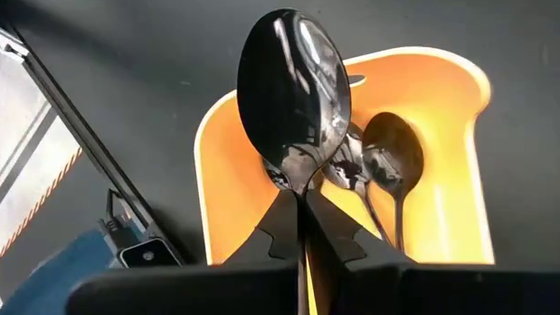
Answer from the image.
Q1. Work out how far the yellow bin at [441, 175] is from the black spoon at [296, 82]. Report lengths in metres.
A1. 0.121

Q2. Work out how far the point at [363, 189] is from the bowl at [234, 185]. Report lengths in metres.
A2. 0.084

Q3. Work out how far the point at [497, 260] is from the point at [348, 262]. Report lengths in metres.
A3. 0.170

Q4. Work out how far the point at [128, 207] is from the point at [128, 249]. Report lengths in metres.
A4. 0.062

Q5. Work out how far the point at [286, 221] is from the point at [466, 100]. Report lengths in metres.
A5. 0.110

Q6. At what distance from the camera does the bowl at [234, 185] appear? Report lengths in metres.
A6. 0.188

